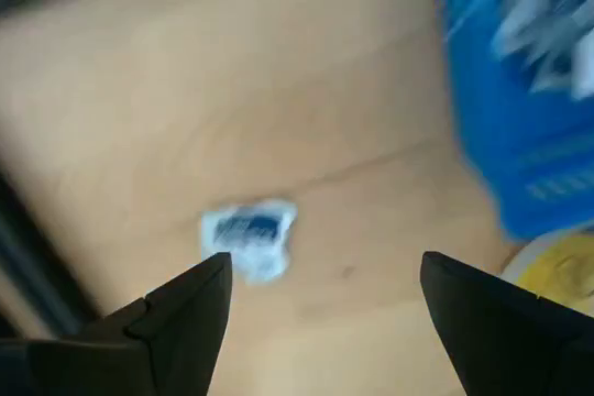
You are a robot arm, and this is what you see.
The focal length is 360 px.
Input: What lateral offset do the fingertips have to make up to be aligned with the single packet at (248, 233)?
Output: 3.4 centimetres left
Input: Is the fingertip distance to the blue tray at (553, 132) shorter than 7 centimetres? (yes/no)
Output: no
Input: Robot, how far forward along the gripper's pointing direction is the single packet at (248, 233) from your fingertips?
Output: ~7.5 centimetres
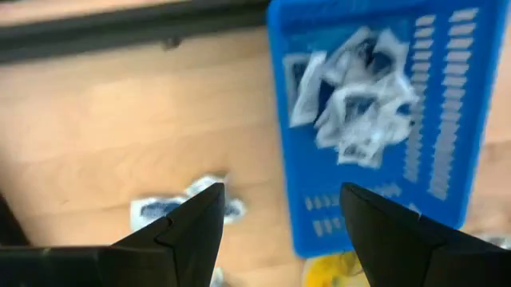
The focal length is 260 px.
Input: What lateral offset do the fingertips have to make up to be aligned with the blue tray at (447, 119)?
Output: 10.8 centimetres right
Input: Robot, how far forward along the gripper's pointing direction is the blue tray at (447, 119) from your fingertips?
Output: ~5.9 centimetres
